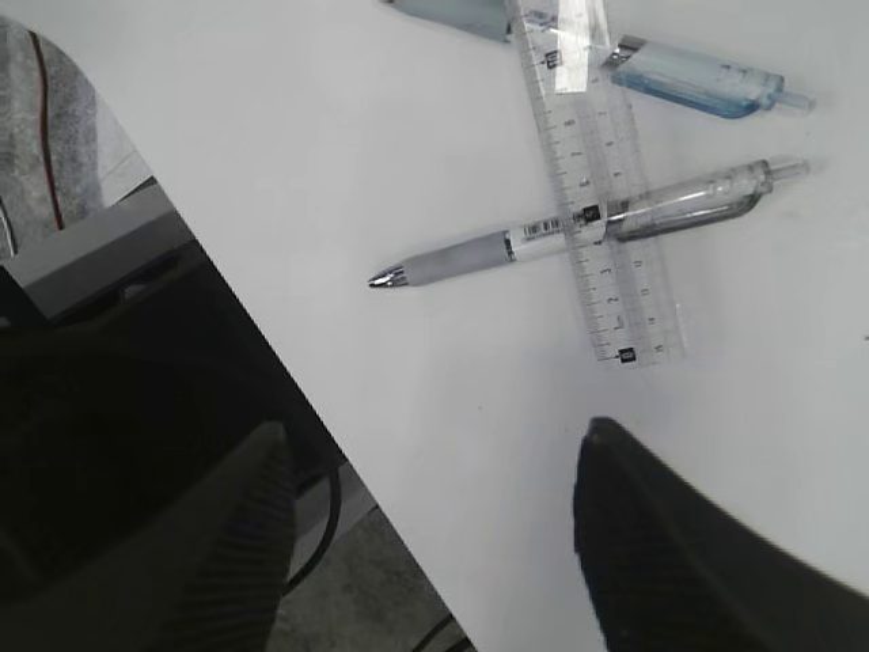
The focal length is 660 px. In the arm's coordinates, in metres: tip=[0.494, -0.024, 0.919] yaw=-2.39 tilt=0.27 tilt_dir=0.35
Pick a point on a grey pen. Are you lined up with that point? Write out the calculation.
Grey pen: at (570, 228)
Going straight down, the gripper lands at: (509, 266)
Offset right in the image: about 0.020 m
Offset up in the image: about 0.014 m
Image right, in the arm's axes = (cos(yaw), sin(yaw)) = (cos(-2.39), sin(-2.39)) = (-0.731, -0.683)
Image up, in the arm's axes = (-sin(yaw), cos(yaw)) = (0.683, -0.731)
Move = offset right * image right + offset up * image up = 0.020 * (-0.731, -0.683) + 0.014 * (0.683, -0.731) = (-0.005, -0.024) m
Target = tip + move = (0.494, -0.024) + (-0.005, -0.024) = (0.489, -0.048) m
Distance to move = sqrt((-0.005)^2 + (-0.024)^2) = 0.025 m
Lined up (within 0.02 m)? 0.025 >= 0.02, so no
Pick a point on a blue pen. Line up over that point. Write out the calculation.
Blue pen: at (706, 80)
Going straight down, the gripper lands at: (509, 266)
Offset right in the image: about 0.057 m
Offset up in the image: about 0.061 m
Image right, in the arm's axes = (cos(yaw), sin(yaw)) = (cos(-2.39), sin(-2.39)) = (-0.731, -0.683)
Image up, in the arm's axes = (-sin(yaw), cos(yaw)) = (0.683, -0.731)
Move = offset right * image right + offset up * image up = 0.057 * (-0.731, -0.683) + 0.061 * (0.683, -0.731) = (0.000, -0.084) m
Target = tip + move = (0.494, -0.024) + (0.000, -0.084) = (0.494, -0.108) m
Distance to move = sqrt(0.000^2 + (-0.084)^2) = 0.084 m
Already lined up (within 0.02 m)? 0.084 >= 0.02, so no
